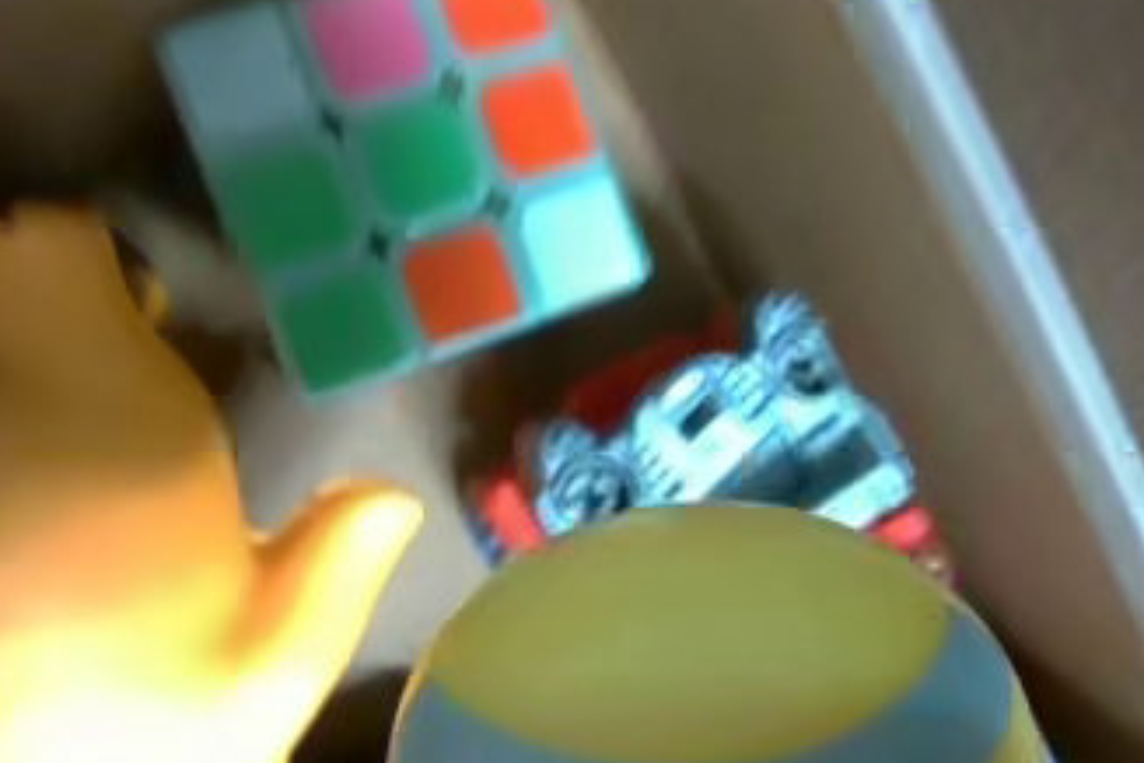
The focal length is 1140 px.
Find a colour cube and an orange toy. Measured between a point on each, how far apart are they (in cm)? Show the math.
Colour cube: pixel (379, 92), depth ~ 16.7 cm
Orange toy: pixel (5, 617), depth ~ 13.6 cm
Difference across the image ~ 8.1 cm
Depth difference = 16.7 - 13.6 = 3.1 cm
Straight-line distance = sqrt(difference across the image**2 + depth difference**2) = sqrt(8.1**2 + 3.1**2) = 8.7 cm
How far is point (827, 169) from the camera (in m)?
0.174
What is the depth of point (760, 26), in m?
0.167
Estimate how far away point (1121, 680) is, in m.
0.182
